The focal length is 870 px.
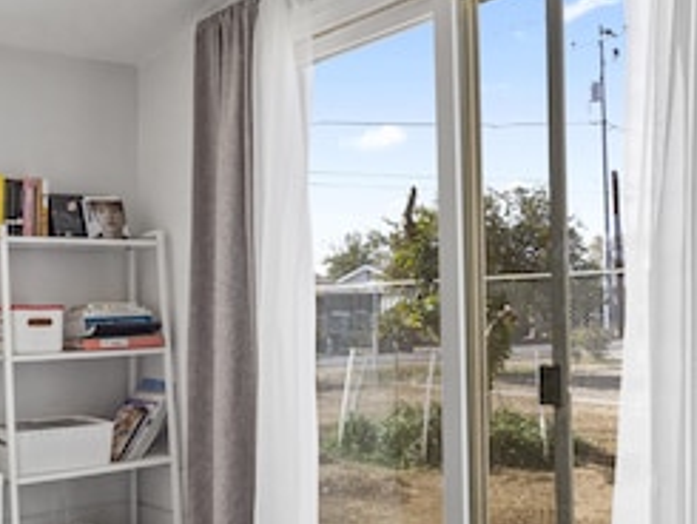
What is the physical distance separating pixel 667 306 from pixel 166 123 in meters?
2.26

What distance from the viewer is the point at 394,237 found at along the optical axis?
2.46m

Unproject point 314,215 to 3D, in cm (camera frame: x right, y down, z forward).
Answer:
(-11, -14, 265)

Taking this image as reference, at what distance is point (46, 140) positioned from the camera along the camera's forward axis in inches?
130

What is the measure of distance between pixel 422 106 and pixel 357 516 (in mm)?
1185

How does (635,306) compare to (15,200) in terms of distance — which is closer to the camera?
(635,306)

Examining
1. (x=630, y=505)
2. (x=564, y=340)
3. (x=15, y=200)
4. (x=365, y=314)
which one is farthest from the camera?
(x=15, y=200)

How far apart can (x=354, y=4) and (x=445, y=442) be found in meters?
1.20

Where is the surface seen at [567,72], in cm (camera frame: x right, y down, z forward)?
(47, -41, 206)

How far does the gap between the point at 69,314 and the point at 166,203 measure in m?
0.58

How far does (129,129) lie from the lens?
3542 millimetres

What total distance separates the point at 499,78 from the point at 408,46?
0.35m

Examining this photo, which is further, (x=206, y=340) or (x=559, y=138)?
(x=206, y=340)

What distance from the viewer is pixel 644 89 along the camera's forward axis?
1.68m

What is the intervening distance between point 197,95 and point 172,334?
883 mm

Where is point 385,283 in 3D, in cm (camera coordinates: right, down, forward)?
(9, 6, 248)

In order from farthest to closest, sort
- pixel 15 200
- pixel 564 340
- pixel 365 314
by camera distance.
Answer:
pixel 15 200 → pixel 365 314 → pixel 564 340

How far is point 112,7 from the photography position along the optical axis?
9.68 ft

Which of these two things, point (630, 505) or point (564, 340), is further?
point (564, 340)

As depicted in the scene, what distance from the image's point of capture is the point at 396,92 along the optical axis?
8.10 ft

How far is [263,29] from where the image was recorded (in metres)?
2.59

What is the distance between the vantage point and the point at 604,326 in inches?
76.0

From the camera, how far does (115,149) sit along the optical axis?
349 centimetres
